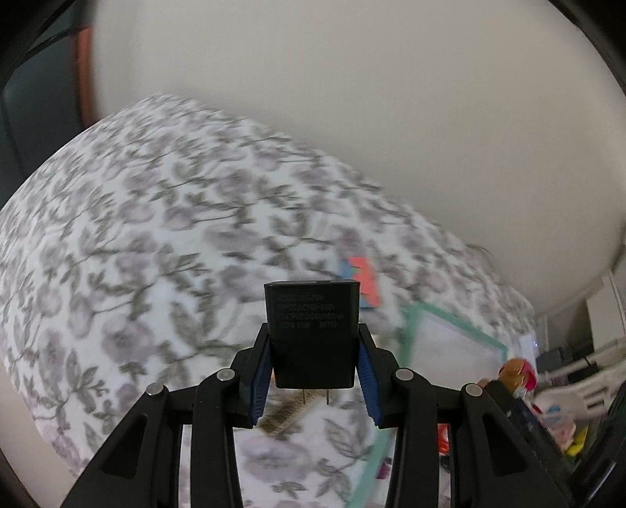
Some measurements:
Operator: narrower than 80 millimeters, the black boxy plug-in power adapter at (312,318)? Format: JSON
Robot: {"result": true}
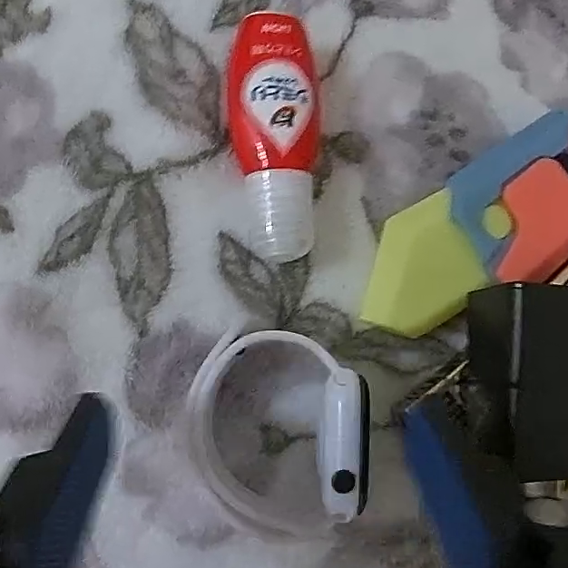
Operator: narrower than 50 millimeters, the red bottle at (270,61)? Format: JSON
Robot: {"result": true}
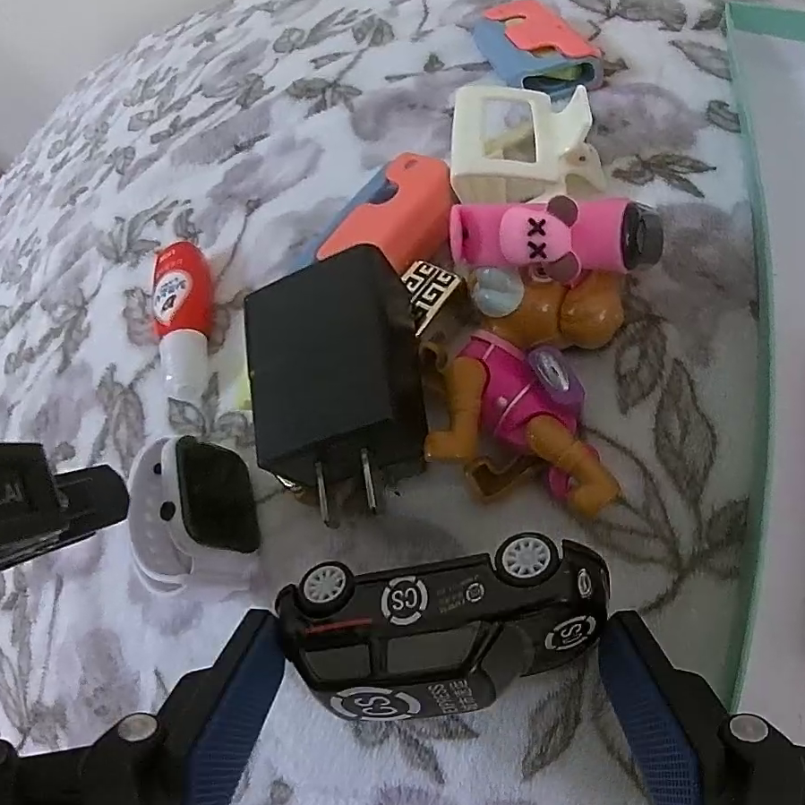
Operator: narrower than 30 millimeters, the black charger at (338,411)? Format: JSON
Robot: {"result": false}
